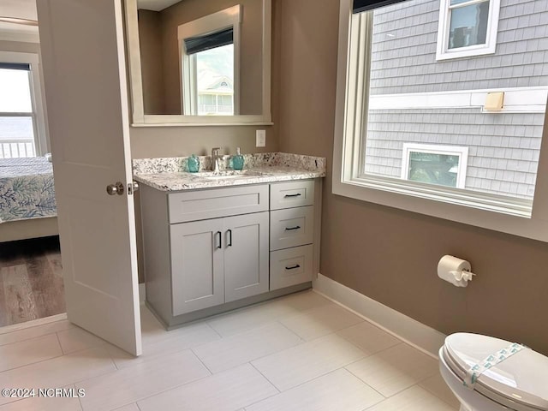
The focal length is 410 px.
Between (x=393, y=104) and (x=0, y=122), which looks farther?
(x=0, y=122)

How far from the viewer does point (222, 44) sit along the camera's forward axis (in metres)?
2.84

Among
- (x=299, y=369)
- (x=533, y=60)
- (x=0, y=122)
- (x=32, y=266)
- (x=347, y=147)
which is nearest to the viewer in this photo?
(x=533, y=60)

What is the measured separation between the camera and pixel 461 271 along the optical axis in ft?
6.47

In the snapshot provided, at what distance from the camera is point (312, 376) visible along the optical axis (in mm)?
2029

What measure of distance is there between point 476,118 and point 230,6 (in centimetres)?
179

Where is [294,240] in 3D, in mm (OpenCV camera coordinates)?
(144, 238, 2814)

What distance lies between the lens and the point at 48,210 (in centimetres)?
387

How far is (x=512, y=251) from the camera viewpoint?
1816 millimetres

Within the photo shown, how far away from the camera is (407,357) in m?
2.21

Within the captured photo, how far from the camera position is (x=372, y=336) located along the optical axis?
2414 millimetres

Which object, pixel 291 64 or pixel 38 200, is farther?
pixel 38 200

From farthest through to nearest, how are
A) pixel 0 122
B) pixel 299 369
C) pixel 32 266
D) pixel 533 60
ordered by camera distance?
pixel 0 122, pixel 32 266, pixel 299 369, pixel 533 60

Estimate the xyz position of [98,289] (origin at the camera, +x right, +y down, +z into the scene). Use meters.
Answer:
(-0.98, 0.47, 2.30)

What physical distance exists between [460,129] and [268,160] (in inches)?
58.1

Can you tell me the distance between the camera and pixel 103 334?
2.33 m

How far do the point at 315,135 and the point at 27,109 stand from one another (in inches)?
222

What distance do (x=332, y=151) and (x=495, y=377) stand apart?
1687 millimetres

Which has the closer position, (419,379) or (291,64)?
(419,379)

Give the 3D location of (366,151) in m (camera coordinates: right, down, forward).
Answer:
(0.59, -0.34, 2.61)

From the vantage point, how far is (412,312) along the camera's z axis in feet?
7.66

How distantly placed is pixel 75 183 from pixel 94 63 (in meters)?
0.66

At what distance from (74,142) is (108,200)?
15.1 inches
